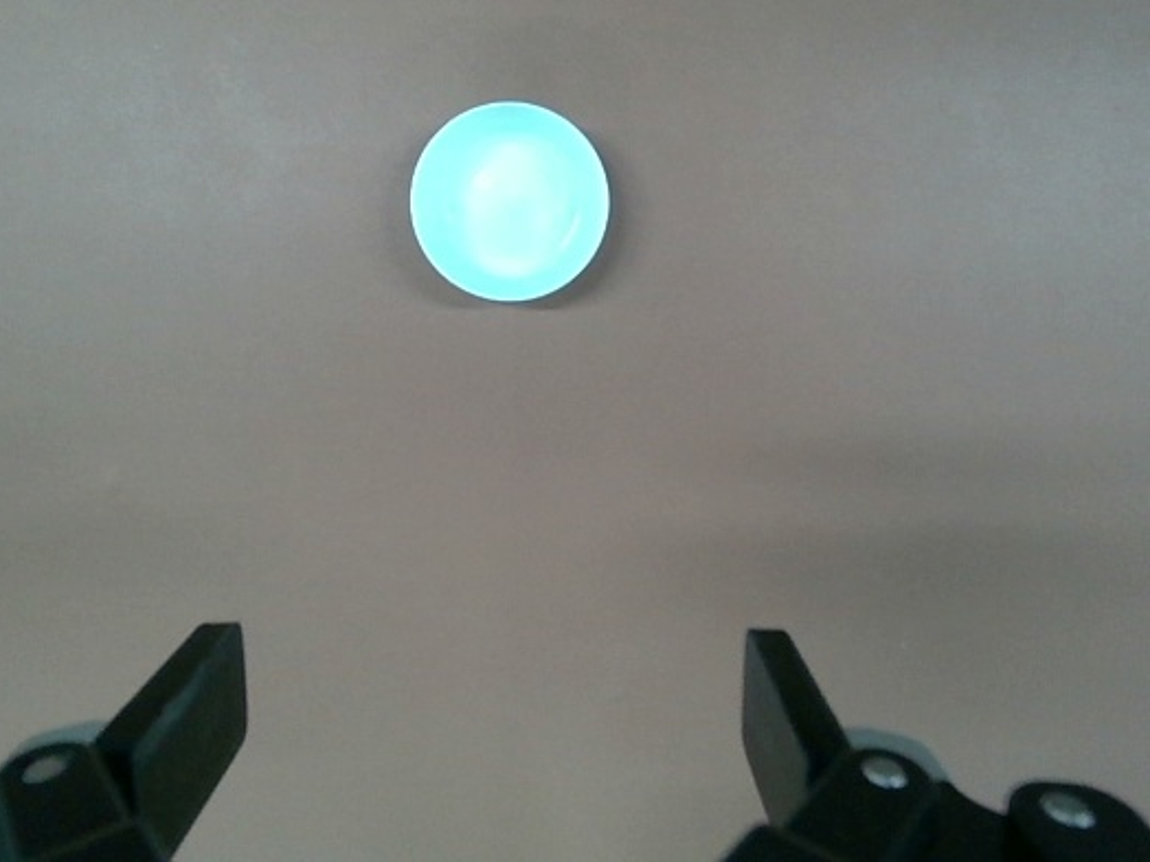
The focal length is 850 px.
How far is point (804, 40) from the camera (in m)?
0.544
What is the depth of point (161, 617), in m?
0.587
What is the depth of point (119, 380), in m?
0.571
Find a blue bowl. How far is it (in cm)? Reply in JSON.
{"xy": [508, 202], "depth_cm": 54.3}
